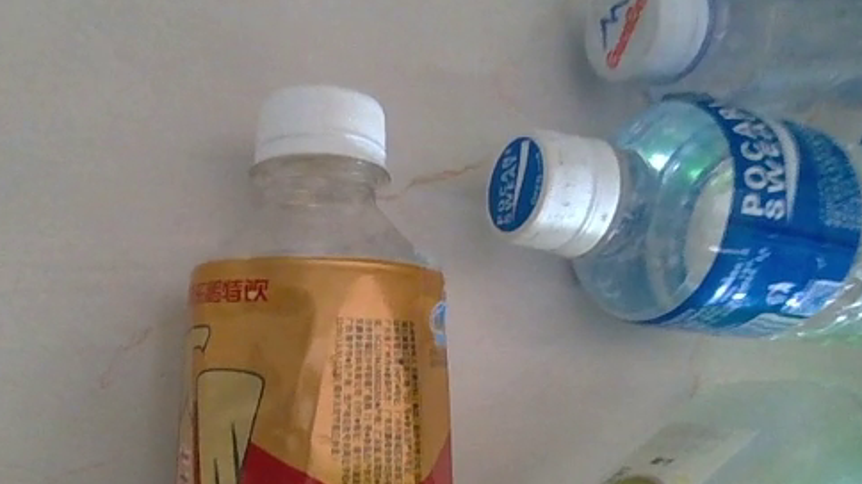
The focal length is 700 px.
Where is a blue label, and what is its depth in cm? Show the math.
Location: (791, 237)
Edges: (745, 333), (781, 122)
Apparent size = sqrt((781 - 745)^2 + (333 - 122)^2) = 214 px
Actual size ≈ 5.6 cm
Depth = focal length * actual size / apparent size = 700 * 5.6 / 214 = 18.3 cm
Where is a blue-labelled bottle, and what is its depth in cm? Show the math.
Location: (725, 219)
Edges: (698, 330), (718, 101)
Apparent size = sqrt((718 - 698)^2 + (330 - 101)^2) = 230 px
Actual size ≈ 5.9 cm
Depth = focal length * actual size / apparent size = 700 * 5.9 / 230 = 18.0 cm
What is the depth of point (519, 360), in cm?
21.3
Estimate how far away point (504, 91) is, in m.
0.22
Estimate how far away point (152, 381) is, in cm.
17.3
